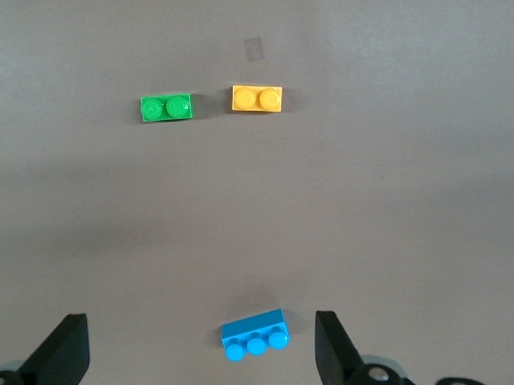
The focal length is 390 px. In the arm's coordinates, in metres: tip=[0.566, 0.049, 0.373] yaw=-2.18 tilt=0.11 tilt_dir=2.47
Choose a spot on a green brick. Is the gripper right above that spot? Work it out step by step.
Green brick: at (166, 106)
Where the gripper would land: (222, 164)
Error right in the image: about -0.065 m
Error up in the image: about 0.083 m
Image right, in the arm's axes = (cos(yaw), sin(yaw)) = (cos(-2.18), sin(-2.18)) = (-0.572, -0.820)
Image up, in the arm's axes = (-sin(yaw), cos(yaw)) = (0.820, -0.572)
Move = error right * image right + error up * image up = -0.065 * (-0.572, -0.820) + 0.083 * (0.820, -0.572) = (0.105, 0.006) m
New position = tip + move = (0.566, 0.049) + (0.105, 0.006) = (0.671, 0.055) m
Length of the move = sqrt(0.105^2 + 0.006^2) = 0.105 m
Lined up (within 0.02 m)? 0.105 >= 0.02, so no
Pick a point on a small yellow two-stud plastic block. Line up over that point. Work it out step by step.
Small yellow two-stud plastic block: at (250, 98)
Where the gripper would land: (222, 164)
Error right in the image: about 0.037 m
Error up in the image: about 0.090 m
Image right, in the arm's axes = (cos(yaw), sin(yaw)) = (cos(-2.18), sin(-2.18)) = (-0.572, -0.820)
Image up, in the arm's axes = (-sin(yaw), cos(yaw)) = (0.820, -0.572)
Move = error right * image right + error up * image up = 0.037 * (-0.572, -0.820) + 0.090 * (0.820, -0.572) = (0.053, -0.082) m
New position = tip + move = (0.566, 0.049) + (0.053, -0.082) = (0.619, -0.033) m
Length of the move = sqrt(0.053^2 + (-0.082)^2) = 0.098 m
Already lined up (within 0.02 m)? 0.098 >= 0.02, so no
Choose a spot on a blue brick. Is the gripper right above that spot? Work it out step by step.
Blue brick: at (252, 334)
Where the gripper would land: (222, 164)
Error right in the image: about 0.038 m
Error up in the image: about -0.237 m
Image right, in the arm's axes = (cos(yaw), sin(yaw)) = (cos(-2.18), sin(-2.18)) = (-0.572, -0.820)
Image up, in the arm's axes = (-sin(yaw), cos(yaw)) = (0.820, -0.572)
Move = error right * image right + error up * image up = 0.038 * (-0.572, -0.820) + (-0.237) * (0.820, -0.572) = (-0.216, 0.104) m
New position = tip + move = (0.566, 0.049) + (-0.216, 0.104) = (0.350, 0.153) m
Length of the move = sqrt((-0.216)^2 + 0.104^2) = 0.240 m
Lined up (within 0.02 m)? 0.240 >= 0.02, so no
